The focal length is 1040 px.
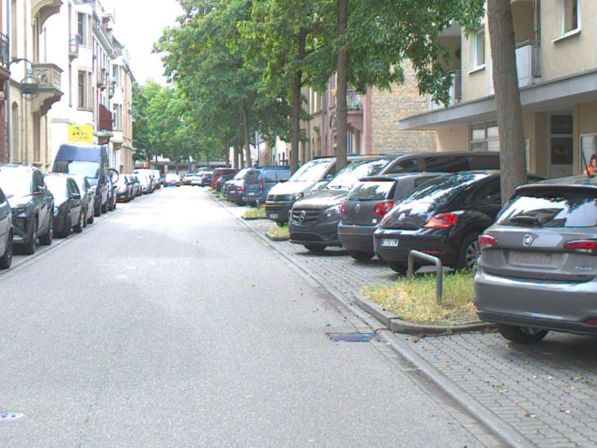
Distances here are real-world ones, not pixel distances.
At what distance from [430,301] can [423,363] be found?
2598 mm

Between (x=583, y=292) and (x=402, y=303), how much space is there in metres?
3.27

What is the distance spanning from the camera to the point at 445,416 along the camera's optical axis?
687cm

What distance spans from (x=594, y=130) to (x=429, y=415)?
67.2 feet

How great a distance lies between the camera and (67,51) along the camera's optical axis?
5556cm

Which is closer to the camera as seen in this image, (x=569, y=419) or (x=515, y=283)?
(x=569, y=419)

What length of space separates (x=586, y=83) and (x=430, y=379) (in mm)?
15676

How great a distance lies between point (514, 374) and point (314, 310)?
4.04 metres

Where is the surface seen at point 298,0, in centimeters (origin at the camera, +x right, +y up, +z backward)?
(0, 575, -2802)

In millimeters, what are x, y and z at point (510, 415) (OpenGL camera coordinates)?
(1366, -1179, -6933)

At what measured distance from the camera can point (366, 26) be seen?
24875 millimetres

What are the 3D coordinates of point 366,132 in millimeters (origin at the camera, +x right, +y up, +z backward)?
(3237, 4205, -50443)

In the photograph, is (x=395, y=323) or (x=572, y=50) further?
(x=572, y=50)

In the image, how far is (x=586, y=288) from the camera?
27.5ft

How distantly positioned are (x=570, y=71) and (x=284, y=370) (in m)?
20.8

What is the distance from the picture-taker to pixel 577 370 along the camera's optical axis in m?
8.45

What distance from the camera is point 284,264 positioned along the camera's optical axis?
17955 mm

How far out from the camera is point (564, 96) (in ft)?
79.9

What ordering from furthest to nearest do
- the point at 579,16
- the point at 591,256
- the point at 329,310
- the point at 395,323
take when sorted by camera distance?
the point at 579,16
the point at 329,310
the point at 395,323
the point at 591,256

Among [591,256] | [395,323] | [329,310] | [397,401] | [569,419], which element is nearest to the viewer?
[569,419]

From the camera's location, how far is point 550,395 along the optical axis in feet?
24.6

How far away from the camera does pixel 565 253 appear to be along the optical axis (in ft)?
28.1

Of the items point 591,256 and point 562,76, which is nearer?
point 591,256
